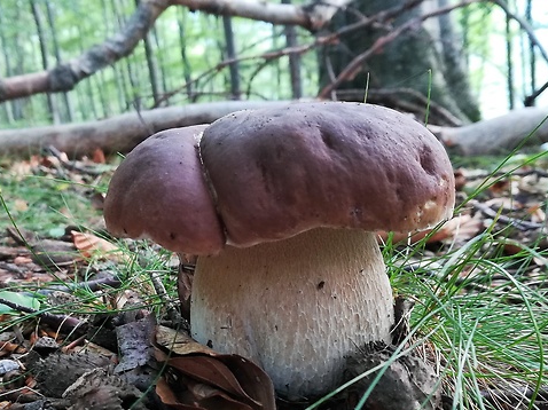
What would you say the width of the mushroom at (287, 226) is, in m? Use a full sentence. The estimated width of the mushroom at (287, 226) is 0.084 m.
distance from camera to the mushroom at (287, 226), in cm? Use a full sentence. From the lens, the mushroom at (287, 226) is about 16.2 cm away.
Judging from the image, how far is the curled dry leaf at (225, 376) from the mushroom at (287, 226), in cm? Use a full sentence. The curled dry leaf at (225, 376) and the mushroom at (287, 226) are 4.4 cm apart.
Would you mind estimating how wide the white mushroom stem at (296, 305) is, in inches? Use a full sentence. For the white mushroom stem at (296, 305), the width is 2.2 in.
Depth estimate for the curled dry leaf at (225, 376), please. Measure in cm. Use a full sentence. The curled dry leaf at (225, 376) is at a depth of 17.6 cm.
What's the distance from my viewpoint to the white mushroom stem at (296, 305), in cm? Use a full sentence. The camera is separated from the white mushroom stem at (296, 305) by 18.5 cm.
